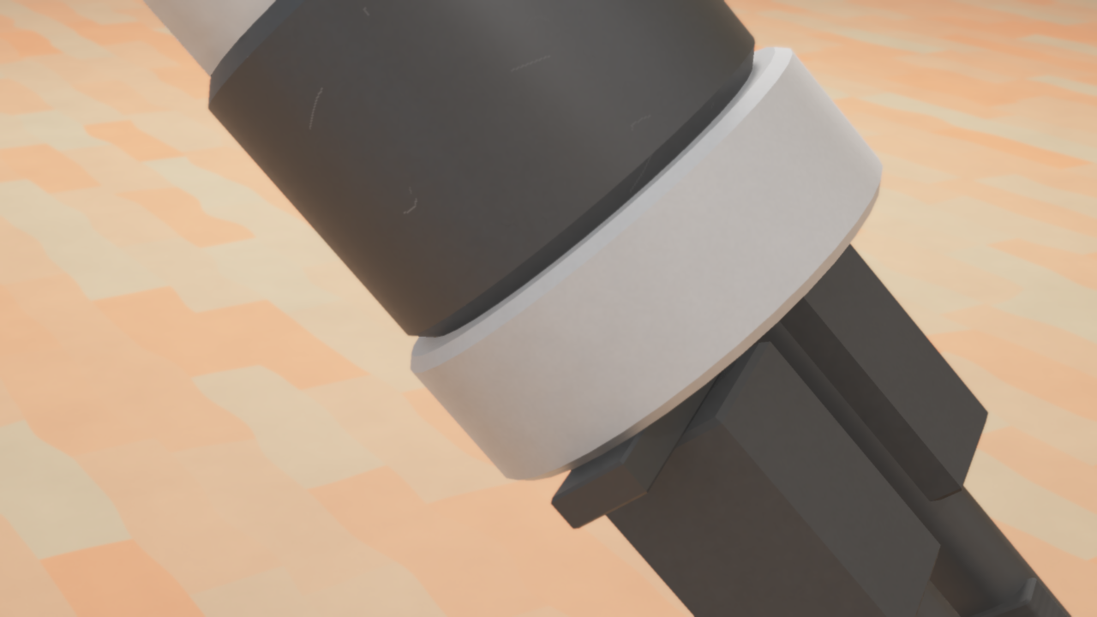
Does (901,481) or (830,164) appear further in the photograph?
(901,481)

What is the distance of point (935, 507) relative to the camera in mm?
257

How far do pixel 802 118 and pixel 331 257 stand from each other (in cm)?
82.8

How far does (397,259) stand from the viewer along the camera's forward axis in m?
0.221

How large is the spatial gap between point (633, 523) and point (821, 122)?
6.6cm

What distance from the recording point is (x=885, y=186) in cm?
121.9

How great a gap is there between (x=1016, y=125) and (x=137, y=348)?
34.35 inches

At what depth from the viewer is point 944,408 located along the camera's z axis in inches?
10.25

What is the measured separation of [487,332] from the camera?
0.216m

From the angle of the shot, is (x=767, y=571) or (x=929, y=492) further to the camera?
(x=929, y=492)

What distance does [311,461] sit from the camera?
2.451 feet

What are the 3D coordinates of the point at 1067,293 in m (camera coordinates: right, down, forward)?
(0.332, -0.010, 0.995)

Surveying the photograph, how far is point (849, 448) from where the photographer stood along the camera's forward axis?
23.7 centimetres

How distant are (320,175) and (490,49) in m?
0.032

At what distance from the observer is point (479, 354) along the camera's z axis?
0.718 feet

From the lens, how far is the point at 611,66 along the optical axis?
210mm

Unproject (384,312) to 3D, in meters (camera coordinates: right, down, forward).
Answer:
(-0.099, 0.002, 0.937)

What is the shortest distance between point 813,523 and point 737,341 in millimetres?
31

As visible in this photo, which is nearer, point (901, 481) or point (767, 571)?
point (767, 571)

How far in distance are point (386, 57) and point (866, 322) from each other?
0.314 ft

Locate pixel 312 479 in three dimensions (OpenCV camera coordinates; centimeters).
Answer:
(-11.1, 8.0, 73.0)
